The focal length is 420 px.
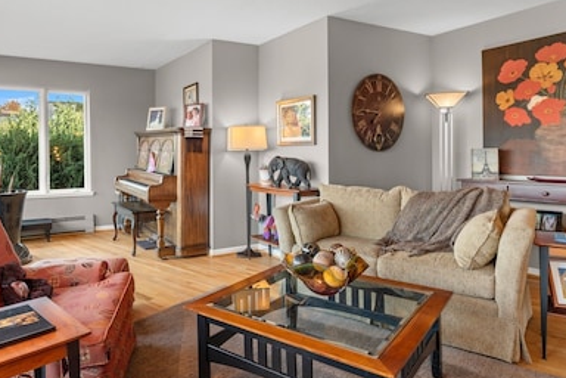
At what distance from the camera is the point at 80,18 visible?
12.3 ft

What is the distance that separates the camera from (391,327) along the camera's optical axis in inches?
78.4

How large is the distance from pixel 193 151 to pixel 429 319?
3.30m

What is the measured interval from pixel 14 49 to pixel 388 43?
4.50 m

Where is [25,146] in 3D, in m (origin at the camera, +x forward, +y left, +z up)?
(5.36, 3.59, 0.58)

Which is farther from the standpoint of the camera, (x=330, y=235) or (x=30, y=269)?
(x=330, y=235)

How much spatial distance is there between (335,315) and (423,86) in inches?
145

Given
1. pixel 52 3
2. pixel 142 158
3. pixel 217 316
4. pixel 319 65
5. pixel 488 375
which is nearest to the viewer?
pixel 217 316

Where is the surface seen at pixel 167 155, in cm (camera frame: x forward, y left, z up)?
(501, 144, 41)

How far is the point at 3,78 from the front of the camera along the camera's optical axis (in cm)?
505

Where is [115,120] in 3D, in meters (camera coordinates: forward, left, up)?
(6.01, 2.54, 1.04)

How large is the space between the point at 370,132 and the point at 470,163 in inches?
43.2

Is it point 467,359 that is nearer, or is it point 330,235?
point 467,359

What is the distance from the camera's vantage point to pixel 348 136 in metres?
4.45

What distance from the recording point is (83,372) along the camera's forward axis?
1750 millimetres

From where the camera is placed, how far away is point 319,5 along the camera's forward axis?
3766mm

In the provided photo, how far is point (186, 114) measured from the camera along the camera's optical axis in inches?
200

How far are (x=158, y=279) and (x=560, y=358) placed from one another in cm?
296

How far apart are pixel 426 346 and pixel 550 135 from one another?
298 cm

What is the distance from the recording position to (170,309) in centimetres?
320

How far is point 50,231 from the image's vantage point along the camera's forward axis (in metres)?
5.50

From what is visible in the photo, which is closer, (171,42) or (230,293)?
(230,293)

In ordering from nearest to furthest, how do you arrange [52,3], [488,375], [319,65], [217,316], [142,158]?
[217,316]
[488,375]
[52,3]
[319,65]
[142,158]
